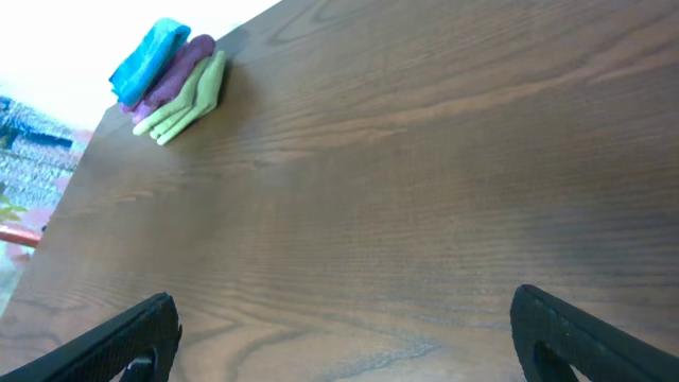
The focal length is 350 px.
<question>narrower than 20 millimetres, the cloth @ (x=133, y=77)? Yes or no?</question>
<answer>no</answer>
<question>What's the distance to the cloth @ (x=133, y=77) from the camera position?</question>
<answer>539 millimetres</answer>
